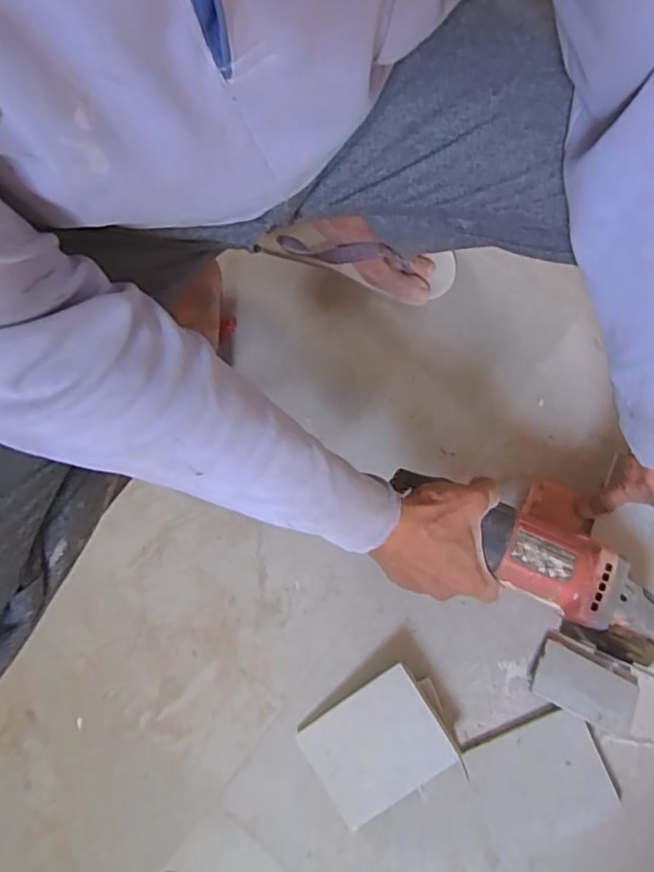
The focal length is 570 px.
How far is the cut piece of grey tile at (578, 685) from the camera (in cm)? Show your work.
Edge pixels: (534, 659), (635, 711)
Physical size ≈ 10.6 cm
Size in the image = √((635 − 534)² + (711 − 659)²) = 114 px
Depth = focal length × physical size / size in the image = 570 × 10.6 / 114 = 53.0 cm
